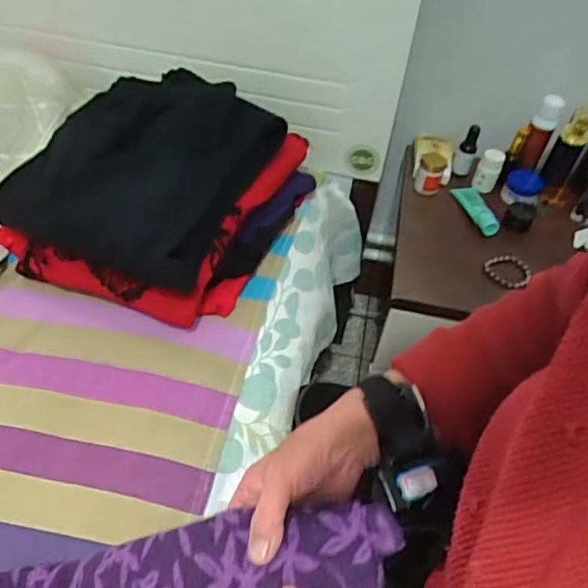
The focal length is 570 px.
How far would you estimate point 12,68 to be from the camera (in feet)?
2.872

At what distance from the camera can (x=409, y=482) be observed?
1.292 feet

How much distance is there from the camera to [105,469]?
0.559 meters

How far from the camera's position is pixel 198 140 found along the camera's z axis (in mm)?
699

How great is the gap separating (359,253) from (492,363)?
65.0 centimetres

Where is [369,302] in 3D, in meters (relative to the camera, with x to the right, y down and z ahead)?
(0.191, 0.022, 1.433)

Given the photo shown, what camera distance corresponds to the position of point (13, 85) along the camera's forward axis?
848 mm

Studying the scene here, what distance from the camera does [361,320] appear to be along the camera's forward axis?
4.504 ft

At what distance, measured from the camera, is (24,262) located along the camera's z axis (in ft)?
2.291

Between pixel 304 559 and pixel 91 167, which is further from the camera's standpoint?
pixel 91 167

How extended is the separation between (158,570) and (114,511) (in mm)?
148

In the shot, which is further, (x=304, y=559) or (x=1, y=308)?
(x=1, y=308)

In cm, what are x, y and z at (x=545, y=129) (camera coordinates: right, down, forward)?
(42.1, -27.5, 94.5)

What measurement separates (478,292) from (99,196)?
1.802ft

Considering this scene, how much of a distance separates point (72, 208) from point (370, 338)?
811 millimetres

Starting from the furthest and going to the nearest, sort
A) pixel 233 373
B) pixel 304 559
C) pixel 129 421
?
pixel 233 373 > pixel 129 421 > pixel 304 559

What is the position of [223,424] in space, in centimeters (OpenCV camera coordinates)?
(-7.5, 13.9, 60.2)

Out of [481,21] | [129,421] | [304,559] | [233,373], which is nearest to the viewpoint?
[304,559]

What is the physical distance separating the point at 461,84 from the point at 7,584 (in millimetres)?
882

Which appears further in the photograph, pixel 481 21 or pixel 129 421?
pixel 481 21

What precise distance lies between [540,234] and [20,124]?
2.722 ft

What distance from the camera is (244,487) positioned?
41.7cm

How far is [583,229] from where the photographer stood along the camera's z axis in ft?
3.045
